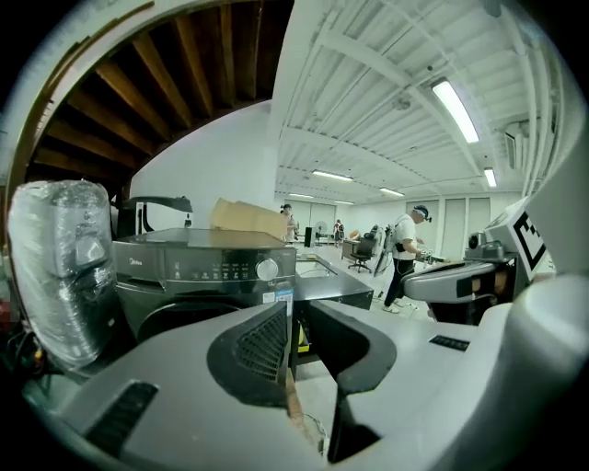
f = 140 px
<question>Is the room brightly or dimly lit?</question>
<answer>Brightly lit, by ceiling lights</answer>
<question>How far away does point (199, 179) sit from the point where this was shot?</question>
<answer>1.285 m</answer>
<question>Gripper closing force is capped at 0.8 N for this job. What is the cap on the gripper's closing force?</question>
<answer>0.8 N</answer>
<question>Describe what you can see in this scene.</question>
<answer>A wide fisheye view shows a bright room with a white ceiling and long ceiling lights, with dark wooden beams at the upper left. A dark front-loading appliance stands near the gripper, beside a bulky object wrapped in clear plastic. Farther back, a person in a white top and dark cap is standing on the right, with an office chair and other people in the distance.</answer>
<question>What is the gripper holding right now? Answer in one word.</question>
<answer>Nothing</answer>
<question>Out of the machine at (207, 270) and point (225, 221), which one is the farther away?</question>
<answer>point (225, 221)</answer>
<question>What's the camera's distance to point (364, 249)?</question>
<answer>3.729 m</answer>
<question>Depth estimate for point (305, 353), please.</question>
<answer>0.748 m</answer>
